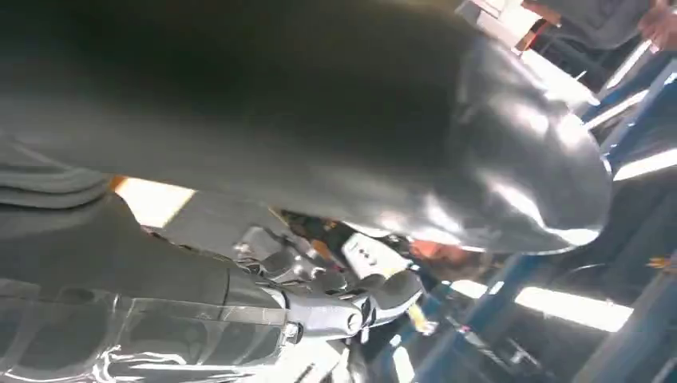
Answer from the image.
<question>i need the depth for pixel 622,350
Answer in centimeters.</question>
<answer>It's 190.7 cm away.</answer>
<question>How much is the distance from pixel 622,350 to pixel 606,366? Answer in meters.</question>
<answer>Best guess: 0.126 m.</answer>
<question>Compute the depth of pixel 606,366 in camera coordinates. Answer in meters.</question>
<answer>That's 1.907 m.</answer>
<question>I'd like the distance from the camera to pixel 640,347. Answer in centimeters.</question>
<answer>Pixel 640,347 sits about 190.1 cm away.</answer>
